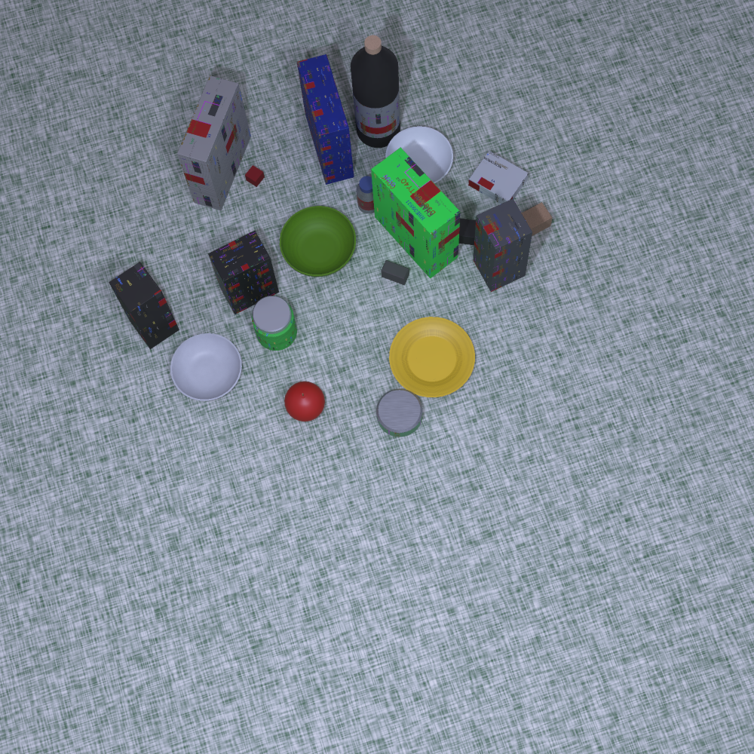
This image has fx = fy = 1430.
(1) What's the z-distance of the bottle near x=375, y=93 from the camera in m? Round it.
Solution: Somewhere near 2.6 m.
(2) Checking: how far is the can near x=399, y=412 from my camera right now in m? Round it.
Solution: Around 2.6 m.
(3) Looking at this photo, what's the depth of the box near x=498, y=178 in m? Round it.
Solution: 2.8 m, roughly.
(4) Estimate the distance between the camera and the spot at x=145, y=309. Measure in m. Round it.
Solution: About 2.5 m from the camera.
